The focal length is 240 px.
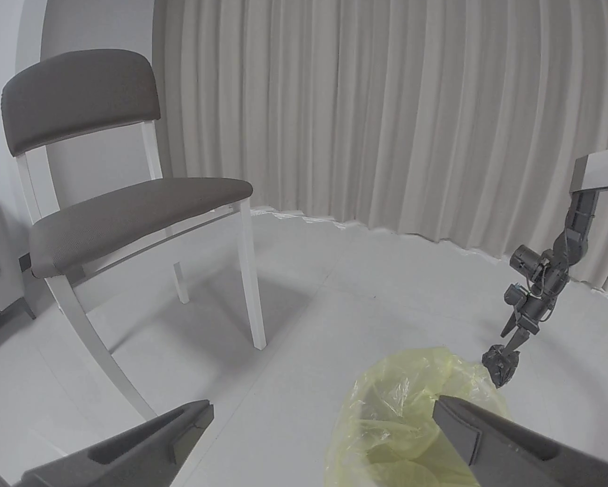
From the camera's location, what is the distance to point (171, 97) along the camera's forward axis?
1.69m

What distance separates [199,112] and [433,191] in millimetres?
1649

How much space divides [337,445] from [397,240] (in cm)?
123.8

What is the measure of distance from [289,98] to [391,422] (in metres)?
1.60

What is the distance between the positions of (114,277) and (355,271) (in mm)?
881

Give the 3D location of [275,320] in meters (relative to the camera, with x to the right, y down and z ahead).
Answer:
(-0.091, 0.241, 0.734)

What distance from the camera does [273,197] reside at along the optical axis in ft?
5.45

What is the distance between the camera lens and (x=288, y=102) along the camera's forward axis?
4.570 feet

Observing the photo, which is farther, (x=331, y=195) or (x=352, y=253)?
(x=331, y=195)

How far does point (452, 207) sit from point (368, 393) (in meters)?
1.26

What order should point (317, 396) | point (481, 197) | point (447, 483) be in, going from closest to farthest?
point (447, 483) < point (317, 396) < point (481, 197)

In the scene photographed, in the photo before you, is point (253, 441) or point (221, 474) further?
point (253, 441)

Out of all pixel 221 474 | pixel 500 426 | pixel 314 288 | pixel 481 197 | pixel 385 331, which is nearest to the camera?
pixel 500 426

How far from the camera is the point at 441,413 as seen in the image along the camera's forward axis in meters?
0.07

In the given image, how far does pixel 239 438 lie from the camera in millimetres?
393

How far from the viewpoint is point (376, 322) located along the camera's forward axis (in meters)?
0.73

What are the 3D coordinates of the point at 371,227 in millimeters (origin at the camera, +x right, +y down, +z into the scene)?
(404, -104, 1427)

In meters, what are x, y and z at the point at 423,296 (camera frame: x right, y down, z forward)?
(0.459, 0.194, 0.845)

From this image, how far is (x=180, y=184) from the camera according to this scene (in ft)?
1.62

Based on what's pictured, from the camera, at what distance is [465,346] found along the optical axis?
24.14 inches

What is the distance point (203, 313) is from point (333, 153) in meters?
1.14

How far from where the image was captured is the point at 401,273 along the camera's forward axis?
100.6 cm
